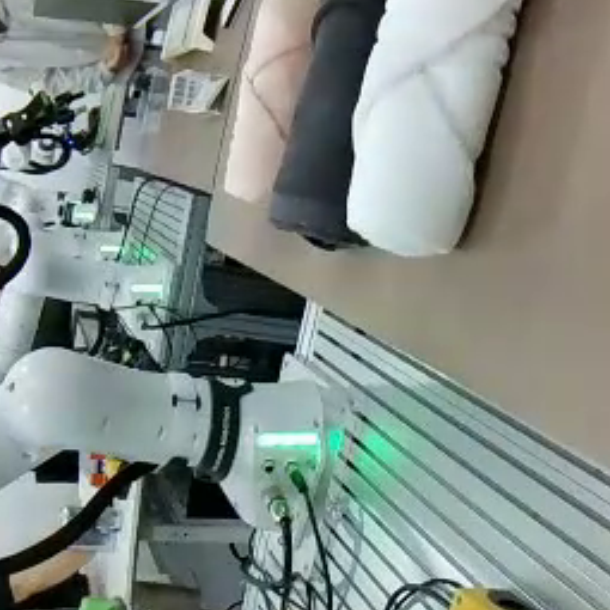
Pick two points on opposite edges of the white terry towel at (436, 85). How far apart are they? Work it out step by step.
Real size ≈ 8.3 cm
Opposite edges: (368, 69), (495, 100)
Apparent size = √((495 − 368)² + (100 − 69)²) = 131 px
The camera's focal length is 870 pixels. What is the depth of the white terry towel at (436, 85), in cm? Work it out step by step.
Distance from the camera = focal length × real size ÷ apparent size = 870 × 8.3 ÷ 131 = 55.1 cm
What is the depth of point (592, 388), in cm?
43.8
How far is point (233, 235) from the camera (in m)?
1.045
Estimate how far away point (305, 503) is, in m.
1.064
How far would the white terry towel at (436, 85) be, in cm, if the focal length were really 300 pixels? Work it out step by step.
Distance from the camera = focal length × real size ÷ apparent size = 300 × 8.3 ÷ 131 = 19.0 cm
